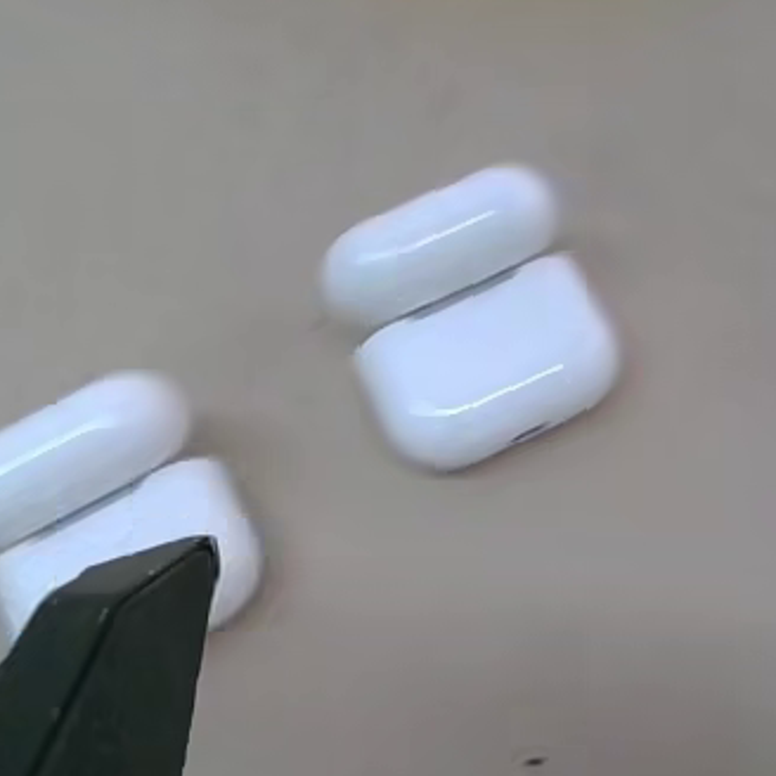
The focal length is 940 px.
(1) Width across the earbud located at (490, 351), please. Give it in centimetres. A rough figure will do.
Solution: 5
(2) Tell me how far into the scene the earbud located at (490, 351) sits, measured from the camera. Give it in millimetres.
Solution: 183
